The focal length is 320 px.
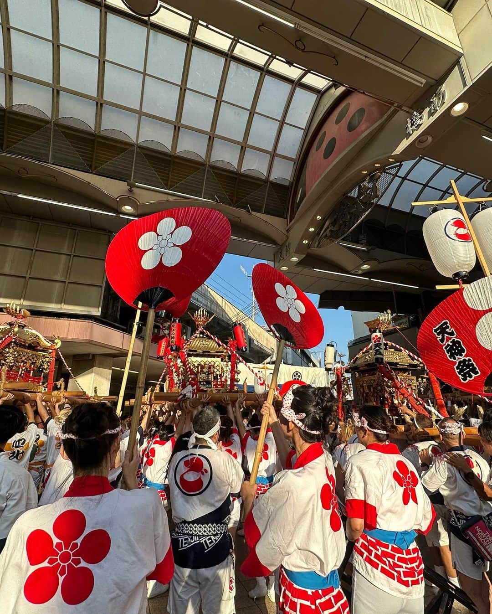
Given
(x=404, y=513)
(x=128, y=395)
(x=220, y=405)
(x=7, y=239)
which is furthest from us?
(x=128, y=395)

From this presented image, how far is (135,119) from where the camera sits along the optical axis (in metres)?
9.13

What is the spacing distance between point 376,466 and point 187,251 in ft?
5.87

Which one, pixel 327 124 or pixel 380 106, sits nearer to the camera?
pixel 380 106

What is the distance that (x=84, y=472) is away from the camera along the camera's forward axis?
4.01ft

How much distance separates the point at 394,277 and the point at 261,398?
11608mm

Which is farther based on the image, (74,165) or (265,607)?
(74,165)

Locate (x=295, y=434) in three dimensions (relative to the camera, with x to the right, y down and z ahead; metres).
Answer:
(0.27, 0.70, 1.77)

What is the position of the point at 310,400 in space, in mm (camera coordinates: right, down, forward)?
(355, 513, 1759)

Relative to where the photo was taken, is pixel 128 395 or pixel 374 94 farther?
pixel 128 395

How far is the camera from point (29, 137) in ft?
28.6

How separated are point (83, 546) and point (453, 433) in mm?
2657

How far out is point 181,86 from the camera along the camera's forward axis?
8641 mm

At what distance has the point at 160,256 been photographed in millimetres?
2061

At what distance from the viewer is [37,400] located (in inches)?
151

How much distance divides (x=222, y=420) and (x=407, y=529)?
98.5 inches

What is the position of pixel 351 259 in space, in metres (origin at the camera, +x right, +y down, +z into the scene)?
(3.67, -1.64, 11.14)

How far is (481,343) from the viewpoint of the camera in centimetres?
227

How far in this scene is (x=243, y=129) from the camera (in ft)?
31.4

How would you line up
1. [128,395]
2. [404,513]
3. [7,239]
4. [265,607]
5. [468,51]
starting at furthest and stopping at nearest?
[128,395], [7,239], [468,51], [265,607], [404,513]

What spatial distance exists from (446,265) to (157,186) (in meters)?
8.05

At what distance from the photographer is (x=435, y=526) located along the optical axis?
3.38 metres

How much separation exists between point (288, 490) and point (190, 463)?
955mm
